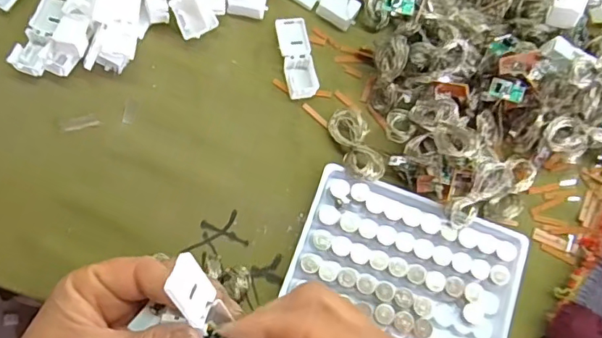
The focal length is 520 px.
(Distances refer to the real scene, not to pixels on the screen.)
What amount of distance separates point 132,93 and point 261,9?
4.04 inches

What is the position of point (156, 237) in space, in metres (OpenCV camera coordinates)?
(-0.086, 0.041, 0.306)

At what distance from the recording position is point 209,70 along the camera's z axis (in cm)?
33.8

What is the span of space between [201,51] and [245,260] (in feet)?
0.458

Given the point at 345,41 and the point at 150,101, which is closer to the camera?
the point at 150,101

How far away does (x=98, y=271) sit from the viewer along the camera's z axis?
24.1 cm

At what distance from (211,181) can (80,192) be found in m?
0.079

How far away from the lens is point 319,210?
315 mm

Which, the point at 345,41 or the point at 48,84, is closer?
the point at 48,84

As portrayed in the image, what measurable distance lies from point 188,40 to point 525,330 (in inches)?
10.77

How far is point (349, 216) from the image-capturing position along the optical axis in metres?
0.317

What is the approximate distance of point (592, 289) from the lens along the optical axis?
12.39 inches

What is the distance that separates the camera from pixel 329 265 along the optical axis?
0.306m

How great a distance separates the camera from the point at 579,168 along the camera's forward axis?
1.159 feet

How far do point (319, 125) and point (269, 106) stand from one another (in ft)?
0.114

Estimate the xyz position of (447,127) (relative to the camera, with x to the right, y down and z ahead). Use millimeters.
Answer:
(83, -23, 308)

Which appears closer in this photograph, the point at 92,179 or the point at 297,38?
the point at 92,179

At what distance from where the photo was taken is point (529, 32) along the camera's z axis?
343mm

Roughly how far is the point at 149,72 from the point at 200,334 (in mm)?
188

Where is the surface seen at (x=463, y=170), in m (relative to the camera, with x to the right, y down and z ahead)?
(0.100, 0.001, 0.333)

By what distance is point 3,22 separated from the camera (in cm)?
32.9
